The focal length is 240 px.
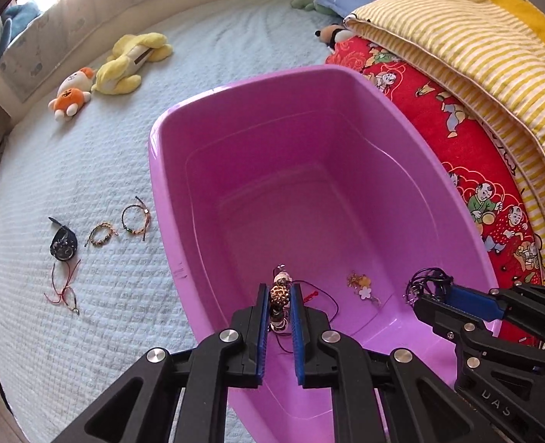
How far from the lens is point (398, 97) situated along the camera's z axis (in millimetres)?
248

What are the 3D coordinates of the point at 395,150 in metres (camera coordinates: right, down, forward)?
(0.137, -0.082, 0.231)

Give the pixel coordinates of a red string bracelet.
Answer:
[64,289]

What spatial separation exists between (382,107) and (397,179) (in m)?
0.085

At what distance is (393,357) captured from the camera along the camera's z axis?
0.208ft

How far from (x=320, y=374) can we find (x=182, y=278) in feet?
0.391

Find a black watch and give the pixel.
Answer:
(64, 243)

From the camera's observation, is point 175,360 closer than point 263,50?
Yes

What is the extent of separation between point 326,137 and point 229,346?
326 millimetres

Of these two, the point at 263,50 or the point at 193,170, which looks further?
the point at 263,50

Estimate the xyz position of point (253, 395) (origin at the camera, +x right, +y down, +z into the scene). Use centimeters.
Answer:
(-1.5, 12.4, 13.5)

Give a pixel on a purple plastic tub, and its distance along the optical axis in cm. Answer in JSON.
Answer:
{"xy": [172, 189], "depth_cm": 18.7}

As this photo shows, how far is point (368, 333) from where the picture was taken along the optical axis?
11.91 inches

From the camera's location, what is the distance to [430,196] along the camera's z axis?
205mm

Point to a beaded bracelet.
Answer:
[279,295]

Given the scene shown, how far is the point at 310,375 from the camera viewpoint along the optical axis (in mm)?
64

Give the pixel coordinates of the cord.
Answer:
[426,282]

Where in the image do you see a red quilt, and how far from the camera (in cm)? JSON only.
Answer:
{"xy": [471, 136], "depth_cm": 18.3}

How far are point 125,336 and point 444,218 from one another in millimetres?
470

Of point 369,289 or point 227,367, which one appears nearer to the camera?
point 227,367

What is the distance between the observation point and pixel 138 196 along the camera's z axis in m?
0.379

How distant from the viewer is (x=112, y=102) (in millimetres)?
473

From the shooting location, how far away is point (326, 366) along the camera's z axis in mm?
67
